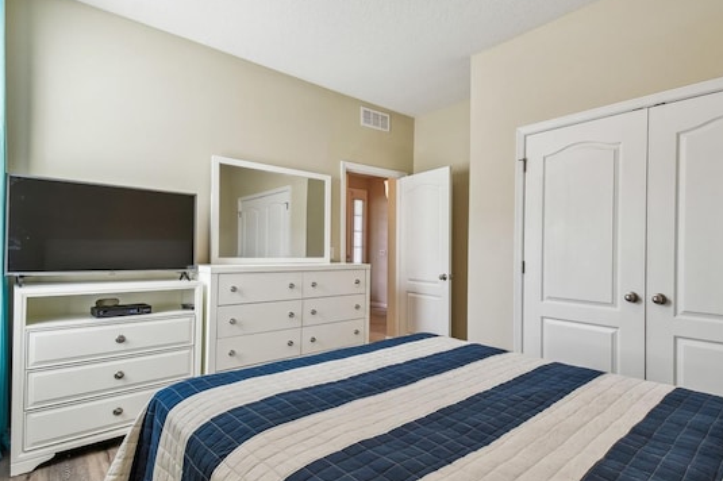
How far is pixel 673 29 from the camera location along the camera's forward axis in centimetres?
207

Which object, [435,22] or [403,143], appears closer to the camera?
[435,22]

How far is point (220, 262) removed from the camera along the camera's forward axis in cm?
312

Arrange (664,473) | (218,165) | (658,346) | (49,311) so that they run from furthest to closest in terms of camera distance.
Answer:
(218,165), (49,311), (658,346), (664,473)

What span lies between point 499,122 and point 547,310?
1.41 meters

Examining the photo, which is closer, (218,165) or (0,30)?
(0,30)

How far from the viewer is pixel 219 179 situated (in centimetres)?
314

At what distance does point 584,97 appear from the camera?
7.90 feet

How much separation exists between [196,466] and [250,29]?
2.84 meters

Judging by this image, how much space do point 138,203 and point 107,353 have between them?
965mm

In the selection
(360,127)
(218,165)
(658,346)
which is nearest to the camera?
(658,346)

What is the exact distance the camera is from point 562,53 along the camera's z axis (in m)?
2.53

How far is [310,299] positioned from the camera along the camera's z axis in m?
3.12

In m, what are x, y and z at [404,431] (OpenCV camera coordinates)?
(0.11, 0.49, 0.96)

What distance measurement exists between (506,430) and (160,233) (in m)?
2.54

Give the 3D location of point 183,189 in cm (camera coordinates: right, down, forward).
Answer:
(-133, -38, 301)

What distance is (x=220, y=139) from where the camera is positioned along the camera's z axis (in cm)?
320

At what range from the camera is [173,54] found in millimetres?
3000

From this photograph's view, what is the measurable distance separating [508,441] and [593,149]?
2085 millimetres

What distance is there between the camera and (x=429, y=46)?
299cm

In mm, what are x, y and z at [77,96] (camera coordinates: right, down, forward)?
(-1805, -913, 2622)

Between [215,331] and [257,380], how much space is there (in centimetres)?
147
